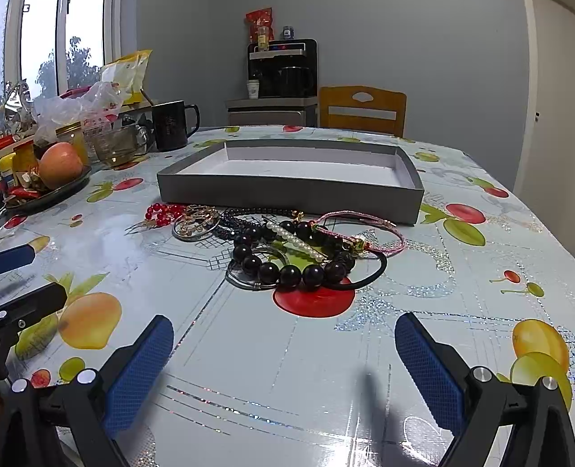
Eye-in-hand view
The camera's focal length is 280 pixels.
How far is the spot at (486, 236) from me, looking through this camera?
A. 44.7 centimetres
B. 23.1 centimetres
B. 23.1 centimetres
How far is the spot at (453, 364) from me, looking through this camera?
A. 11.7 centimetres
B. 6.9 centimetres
B. 6.9 centimetres
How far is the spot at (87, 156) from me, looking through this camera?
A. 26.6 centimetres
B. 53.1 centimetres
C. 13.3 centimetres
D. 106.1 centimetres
B. 53.1 centimetres
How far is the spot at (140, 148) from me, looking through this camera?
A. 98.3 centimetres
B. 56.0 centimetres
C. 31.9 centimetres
B. 56.0 centimetres
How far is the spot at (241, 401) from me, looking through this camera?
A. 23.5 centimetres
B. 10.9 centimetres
B. 10.9 centimetres
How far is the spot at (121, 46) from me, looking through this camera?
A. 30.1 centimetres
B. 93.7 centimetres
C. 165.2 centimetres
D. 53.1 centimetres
B. 93.7 centimetres
